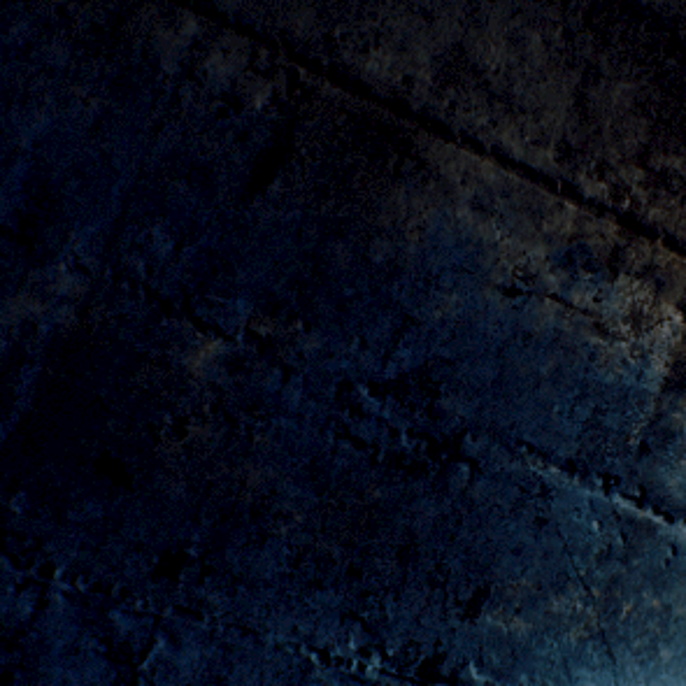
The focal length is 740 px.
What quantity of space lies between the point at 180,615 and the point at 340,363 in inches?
14.3

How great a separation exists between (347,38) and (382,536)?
617 mm

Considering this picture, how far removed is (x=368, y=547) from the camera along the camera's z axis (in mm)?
942

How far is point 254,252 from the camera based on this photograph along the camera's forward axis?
0.95 m

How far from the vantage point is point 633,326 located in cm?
97

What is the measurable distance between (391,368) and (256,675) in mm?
420

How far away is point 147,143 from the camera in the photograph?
0.95 meters

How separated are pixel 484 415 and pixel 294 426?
243 mm

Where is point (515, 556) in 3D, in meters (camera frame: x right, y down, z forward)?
(0.23, 0.29, 0.95)

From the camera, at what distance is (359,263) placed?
957 millimetres

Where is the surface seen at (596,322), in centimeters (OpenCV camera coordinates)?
(34, -3, 97)

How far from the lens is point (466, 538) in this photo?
95cm

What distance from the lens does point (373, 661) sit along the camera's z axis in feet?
3.07

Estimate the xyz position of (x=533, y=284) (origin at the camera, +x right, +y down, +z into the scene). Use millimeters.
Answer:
(255, -75, 966)

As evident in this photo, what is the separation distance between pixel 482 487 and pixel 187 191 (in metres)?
0.51

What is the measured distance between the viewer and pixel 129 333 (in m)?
0.94

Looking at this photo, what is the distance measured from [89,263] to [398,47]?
0.45m

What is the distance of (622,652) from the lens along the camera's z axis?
0.95 meters
